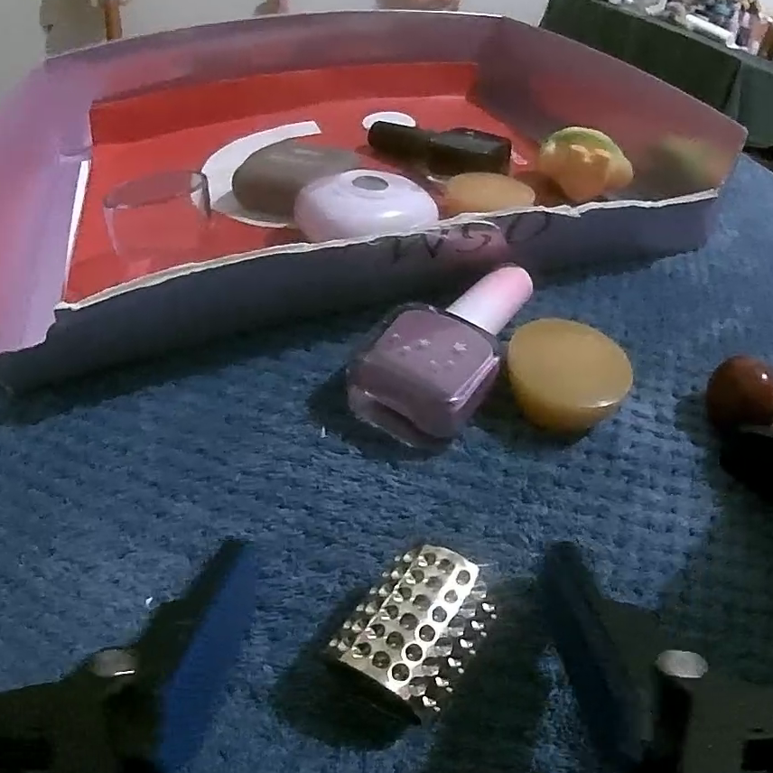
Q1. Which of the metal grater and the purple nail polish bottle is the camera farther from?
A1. In terms of distance to the camera, between the metal grater and the purple nail polish bottle the larger belongs to the purple nail polish bottle.

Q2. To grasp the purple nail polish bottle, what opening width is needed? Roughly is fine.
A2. To grasp the purple nail polish bottle, the gripper must open about 0.03 metres.

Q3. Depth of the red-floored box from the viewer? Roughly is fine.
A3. The red-floored box is at a depth of 0.21 metres.

